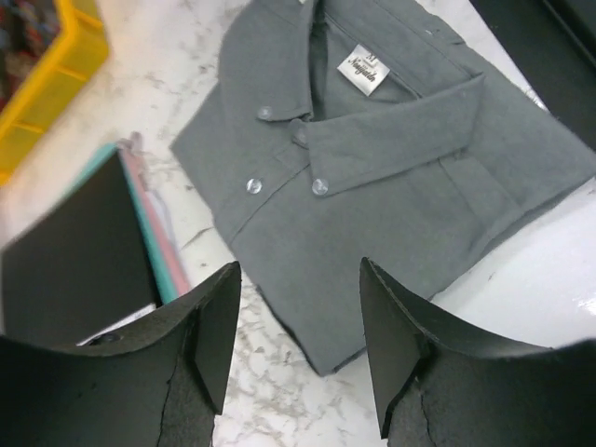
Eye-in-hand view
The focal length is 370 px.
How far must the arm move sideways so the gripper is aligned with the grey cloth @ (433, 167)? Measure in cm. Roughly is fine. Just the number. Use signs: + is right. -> 9
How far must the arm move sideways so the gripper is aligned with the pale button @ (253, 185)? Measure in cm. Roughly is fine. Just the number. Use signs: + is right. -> -4
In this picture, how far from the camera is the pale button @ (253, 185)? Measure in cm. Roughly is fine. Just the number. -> 30
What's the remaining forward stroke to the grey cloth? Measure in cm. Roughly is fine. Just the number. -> 10
